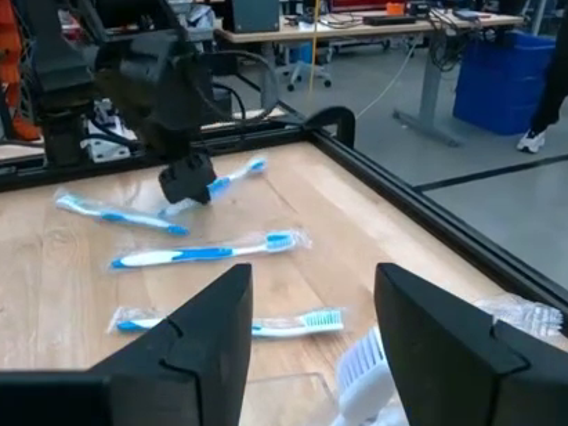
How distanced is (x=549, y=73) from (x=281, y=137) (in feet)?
8.20

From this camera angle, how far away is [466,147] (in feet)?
9.26

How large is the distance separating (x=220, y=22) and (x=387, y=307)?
228.8 centimetres

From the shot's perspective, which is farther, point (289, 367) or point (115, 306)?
point (115, 306)

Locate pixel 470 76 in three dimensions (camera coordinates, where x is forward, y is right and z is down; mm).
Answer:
(3104, 1298, -949)

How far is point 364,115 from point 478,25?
1056mm

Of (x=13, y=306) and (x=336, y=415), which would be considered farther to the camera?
(x=13, y=306)

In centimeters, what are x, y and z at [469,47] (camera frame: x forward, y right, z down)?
(304.9, 126.8, -113.3)

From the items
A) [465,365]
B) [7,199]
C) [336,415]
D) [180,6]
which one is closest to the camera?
[465,365]

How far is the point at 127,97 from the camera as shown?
418 millimetres

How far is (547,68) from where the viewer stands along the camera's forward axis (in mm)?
2575

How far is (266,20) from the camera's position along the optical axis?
2.16 m

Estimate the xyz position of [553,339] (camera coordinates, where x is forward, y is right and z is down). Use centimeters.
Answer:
(35.7, 21.3, 10.0)

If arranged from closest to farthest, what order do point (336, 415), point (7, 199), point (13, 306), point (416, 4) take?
point (336, 415) → point (13, 306) → point (7, 199) → point (416, 4)

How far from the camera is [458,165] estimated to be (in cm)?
260.4

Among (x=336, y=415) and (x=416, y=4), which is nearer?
(x=336, y=415)

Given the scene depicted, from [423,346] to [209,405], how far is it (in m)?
0.04

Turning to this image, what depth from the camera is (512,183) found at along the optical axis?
239.9cm

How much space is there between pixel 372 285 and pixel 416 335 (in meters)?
0.34

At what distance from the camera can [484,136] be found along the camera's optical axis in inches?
117.39

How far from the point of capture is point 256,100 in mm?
3462

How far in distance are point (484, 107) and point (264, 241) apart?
3036 mm

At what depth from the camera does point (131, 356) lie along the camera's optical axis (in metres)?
0.06
